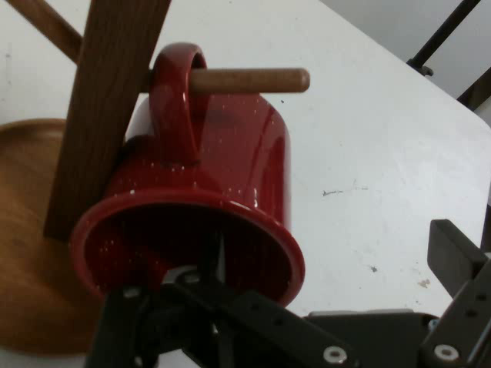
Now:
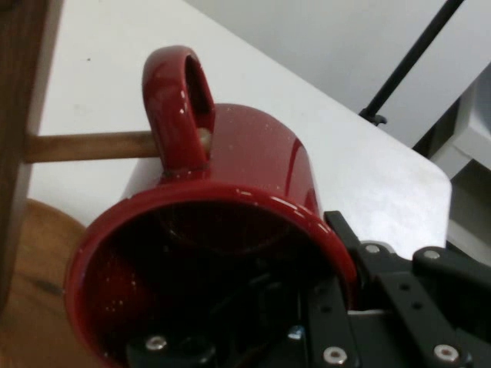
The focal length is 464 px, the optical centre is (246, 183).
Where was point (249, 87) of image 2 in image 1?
[301, 31]
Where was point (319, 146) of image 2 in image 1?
[367, 95]
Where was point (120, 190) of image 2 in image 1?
hidden
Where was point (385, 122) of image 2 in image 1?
[431, 73]
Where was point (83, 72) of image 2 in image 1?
hidden
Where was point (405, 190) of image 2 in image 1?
[448, 144]
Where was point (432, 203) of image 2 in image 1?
[473, 158]
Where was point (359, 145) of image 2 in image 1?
[406, 96]
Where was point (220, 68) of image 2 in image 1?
[273, 11]
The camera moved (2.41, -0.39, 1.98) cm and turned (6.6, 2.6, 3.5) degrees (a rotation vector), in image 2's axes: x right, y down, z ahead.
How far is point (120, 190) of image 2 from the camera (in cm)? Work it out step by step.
Match in image 1: hidden, so can't triangulate
Depth by eye: about 34.9 cm
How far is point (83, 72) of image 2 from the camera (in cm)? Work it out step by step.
Match in image 1: hidden, so can't triangulate
Depth by eye: about 41.6 cm
